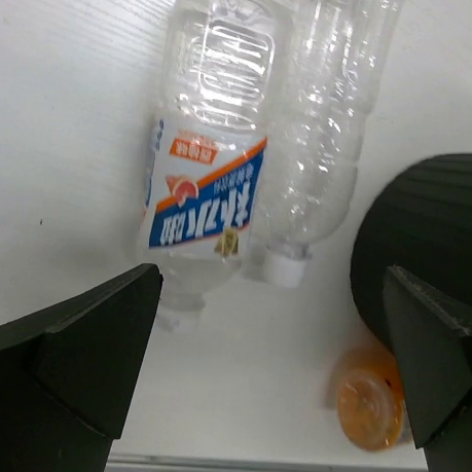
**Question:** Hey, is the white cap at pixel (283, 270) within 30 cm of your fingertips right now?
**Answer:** Yes.

